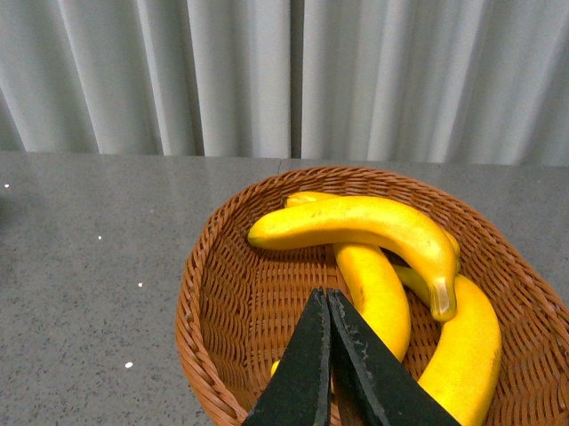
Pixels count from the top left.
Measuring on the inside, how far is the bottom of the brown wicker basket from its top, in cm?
around 6 centimeters
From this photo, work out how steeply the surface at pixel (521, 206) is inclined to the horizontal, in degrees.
around 0 deg
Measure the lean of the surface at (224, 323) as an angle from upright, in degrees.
around 31 deg
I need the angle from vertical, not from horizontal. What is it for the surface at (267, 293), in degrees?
around 89 deg
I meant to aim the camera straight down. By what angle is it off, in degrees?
around 60 deg
